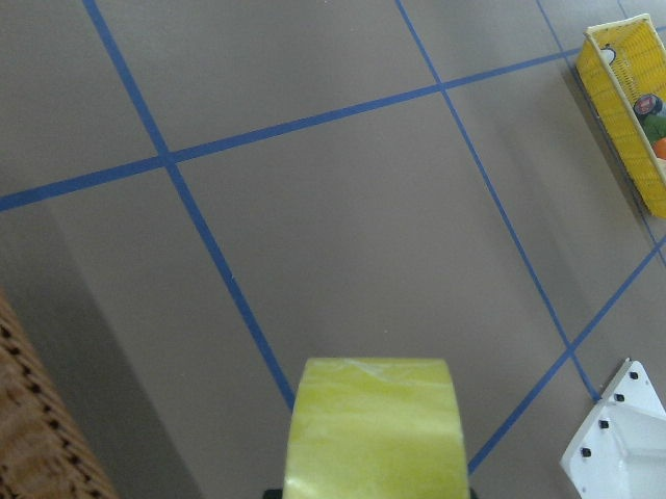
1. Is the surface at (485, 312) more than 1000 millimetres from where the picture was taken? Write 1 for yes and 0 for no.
0
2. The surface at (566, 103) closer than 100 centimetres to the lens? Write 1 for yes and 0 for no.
1
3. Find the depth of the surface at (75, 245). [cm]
35.1 centimetres
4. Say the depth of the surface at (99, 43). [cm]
40.4 centimetres
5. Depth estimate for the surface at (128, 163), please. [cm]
39.0 centimetres
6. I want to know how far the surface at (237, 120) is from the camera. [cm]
45.9 centimetres
